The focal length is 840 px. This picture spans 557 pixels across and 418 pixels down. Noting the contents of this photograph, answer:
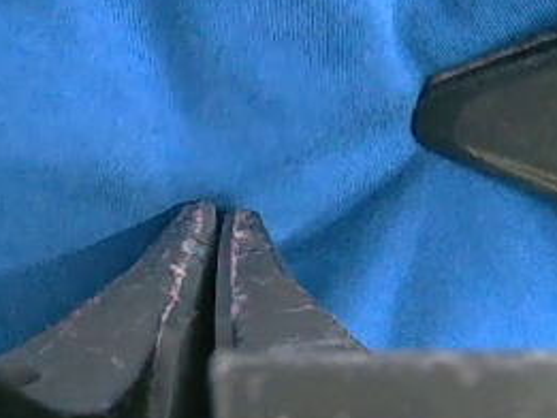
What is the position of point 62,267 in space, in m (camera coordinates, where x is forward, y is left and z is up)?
(0.134, 0.034, -0.009)

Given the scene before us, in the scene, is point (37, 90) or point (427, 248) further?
point (427, 248)

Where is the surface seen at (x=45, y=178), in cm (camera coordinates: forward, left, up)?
(12.6, 3.5, 0.5)

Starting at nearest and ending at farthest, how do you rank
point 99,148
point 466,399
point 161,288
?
point 466,399 < point 161,288 < point 99,148

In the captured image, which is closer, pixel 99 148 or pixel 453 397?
pixel 453 397

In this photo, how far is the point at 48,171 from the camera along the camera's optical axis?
0.414 ft

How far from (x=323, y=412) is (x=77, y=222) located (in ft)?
0.341

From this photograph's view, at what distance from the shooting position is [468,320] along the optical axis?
16.5 cm

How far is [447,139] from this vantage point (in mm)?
158

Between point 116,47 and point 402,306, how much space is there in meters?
0.077

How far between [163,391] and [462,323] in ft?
0.313

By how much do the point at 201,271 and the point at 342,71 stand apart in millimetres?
44

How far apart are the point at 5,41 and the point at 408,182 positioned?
0.082 metres

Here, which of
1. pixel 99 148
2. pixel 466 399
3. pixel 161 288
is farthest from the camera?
pixel 99 148

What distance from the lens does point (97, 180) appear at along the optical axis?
0.428ft

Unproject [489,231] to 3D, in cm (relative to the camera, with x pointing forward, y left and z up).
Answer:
(16.4, -4.1, -0.4)

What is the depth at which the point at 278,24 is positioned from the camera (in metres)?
0.129

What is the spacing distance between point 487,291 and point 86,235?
3.09 inches

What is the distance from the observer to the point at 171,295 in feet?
0.336

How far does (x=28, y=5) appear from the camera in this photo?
0.114 meters

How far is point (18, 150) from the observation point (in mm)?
123

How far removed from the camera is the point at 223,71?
0.429ft

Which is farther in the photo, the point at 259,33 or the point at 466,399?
the point at 259,33
